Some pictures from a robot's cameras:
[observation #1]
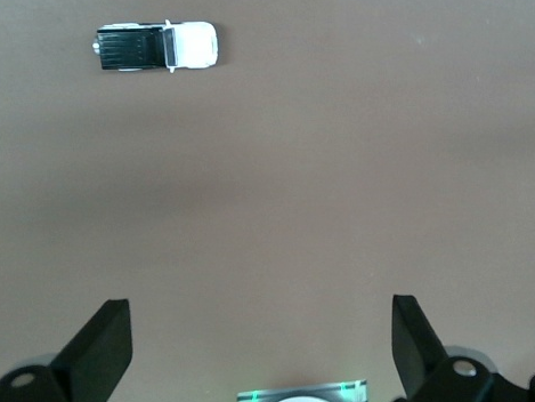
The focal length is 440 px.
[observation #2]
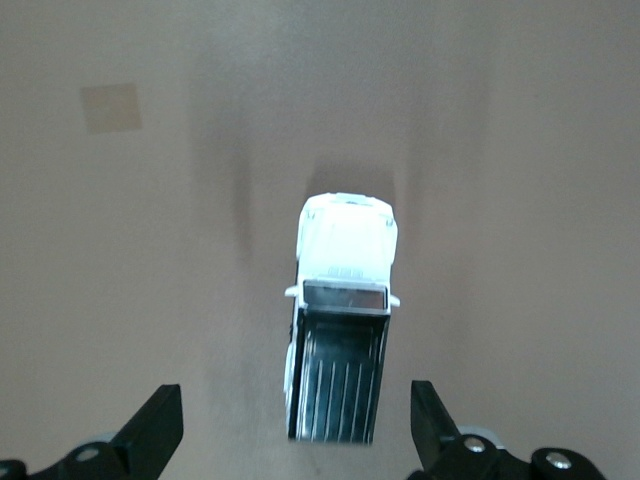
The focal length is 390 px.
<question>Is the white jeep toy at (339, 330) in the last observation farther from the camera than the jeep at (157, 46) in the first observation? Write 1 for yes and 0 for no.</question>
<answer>0</answer>
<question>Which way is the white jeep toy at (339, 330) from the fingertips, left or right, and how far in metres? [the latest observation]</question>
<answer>0.018 right</answer>
